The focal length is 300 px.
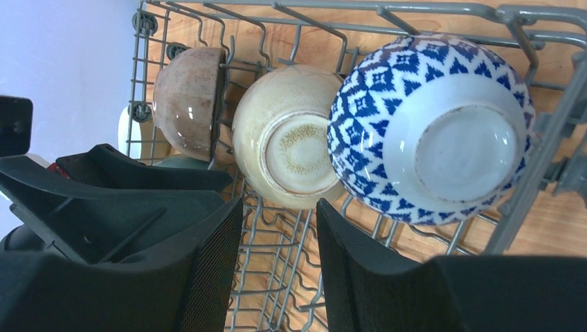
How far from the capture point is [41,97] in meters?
0.544

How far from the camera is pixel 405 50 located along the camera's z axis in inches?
5.72

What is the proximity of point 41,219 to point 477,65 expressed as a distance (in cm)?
24.6

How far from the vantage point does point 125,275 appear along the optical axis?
42mm

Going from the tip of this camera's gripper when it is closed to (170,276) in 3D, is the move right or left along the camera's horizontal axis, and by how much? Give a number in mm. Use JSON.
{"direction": "left", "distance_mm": 18}

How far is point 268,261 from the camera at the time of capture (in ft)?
1.205

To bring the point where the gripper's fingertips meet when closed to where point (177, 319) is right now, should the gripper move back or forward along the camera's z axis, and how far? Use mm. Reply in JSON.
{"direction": "back", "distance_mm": 86}

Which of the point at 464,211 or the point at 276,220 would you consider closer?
the point at 464,211

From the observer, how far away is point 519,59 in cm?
18.5

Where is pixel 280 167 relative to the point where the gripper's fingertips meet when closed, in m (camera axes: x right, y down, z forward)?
(-0.001, -0.018, 0.052)

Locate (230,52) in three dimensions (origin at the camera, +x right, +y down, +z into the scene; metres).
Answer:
(-0.078, -0.145, 0.385)

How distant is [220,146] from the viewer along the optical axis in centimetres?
40.9

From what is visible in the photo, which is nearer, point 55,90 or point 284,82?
point 284,82

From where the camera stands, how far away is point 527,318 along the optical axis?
0.029 meters

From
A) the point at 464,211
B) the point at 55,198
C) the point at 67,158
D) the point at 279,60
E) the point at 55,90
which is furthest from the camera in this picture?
the point at 55,90

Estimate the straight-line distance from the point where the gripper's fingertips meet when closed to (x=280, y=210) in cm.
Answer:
19.9

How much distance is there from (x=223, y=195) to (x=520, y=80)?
0.362m

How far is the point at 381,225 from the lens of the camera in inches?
10.15

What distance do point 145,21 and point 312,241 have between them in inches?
14.06

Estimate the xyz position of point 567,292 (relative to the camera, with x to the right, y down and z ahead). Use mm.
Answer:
(29, 13, 31)

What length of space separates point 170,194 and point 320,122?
0.346 feet

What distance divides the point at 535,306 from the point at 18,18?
728 millimetres

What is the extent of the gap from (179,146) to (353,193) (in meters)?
0.217

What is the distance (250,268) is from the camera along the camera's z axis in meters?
0.394

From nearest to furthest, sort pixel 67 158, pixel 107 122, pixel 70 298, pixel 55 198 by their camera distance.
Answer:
pixel 70 298, pixel 55 198, pixel 67 158, pixel 107 122

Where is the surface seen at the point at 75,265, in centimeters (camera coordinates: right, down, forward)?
(-2.7, 1.3, 3.7)

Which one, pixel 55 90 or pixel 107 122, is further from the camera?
pixel 107 122
